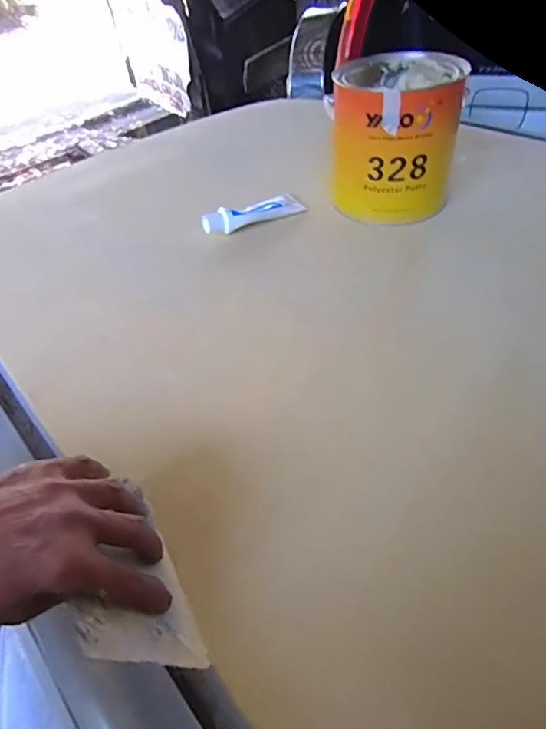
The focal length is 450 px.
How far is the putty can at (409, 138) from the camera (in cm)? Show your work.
Edges: (401, 51), (401, 223)
Physical size: about 22.5 cm
Size in the image = 223 - 51 = 172 px
Depth = focal length * physical size / size in the image = 450 * 22.5 / 172 = 58.9 cm
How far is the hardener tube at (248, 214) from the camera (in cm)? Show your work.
Edges: (201, 226), (305, 207)
Physical size: about 14.5 cm
Size in the image = sqrt((305 - 201)^2 + (226 - 207)^2) = 106 px
Depth = focal length * physical size / size in the image = 450 * 14.5 / 106 = 61.6 cm
